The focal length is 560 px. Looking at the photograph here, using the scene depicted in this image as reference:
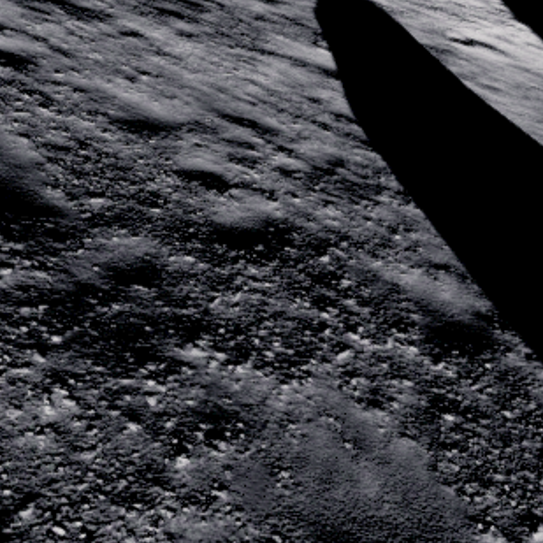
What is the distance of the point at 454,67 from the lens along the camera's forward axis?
14.2m

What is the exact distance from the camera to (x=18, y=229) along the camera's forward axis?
4.34m

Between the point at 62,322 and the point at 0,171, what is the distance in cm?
188

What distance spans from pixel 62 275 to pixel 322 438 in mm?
2165

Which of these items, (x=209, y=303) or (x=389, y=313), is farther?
(x=389, y=313)

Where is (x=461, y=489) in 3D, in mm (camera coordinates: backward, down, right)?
(-4189, 1374, 1210)

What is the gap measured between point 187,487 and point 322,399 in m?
1.31

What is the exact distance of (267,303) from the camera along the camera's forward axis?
494 centimetres

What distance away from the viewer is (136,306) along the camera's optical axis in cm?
425

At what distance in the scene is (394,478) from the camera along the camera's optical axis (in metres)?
4.01

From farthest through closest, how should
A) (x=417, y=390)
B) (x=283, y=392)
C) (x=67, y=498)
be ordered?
(x=417, y=390) → (x=283, y=392) → (x=67, y=498)

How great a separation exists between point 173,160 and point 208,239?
1395mm

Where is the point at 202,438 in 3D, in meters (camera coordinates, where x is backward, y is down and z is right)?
(-3.61, 0.98, -0.43)

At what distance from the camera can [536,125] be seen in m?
12.8

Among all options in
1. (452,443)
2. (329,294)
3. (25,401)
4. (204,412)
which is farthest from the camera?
(329,294)

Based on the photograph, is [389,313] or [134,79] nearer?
[389,313]

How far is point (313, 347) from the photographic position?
4729 millimetres

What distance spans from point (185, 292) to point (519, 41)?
58.3 feet

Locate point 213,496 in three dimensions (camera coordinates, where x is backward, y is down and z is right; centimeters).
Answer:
(-335, 120, -34)

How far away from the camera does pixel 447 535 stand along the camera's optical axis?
3852mm

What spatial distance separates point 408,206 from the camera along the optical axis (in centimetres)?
754

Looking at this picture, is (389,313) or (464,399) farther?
(389,313)

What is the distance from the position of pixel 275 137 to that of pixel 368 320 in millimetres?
3432
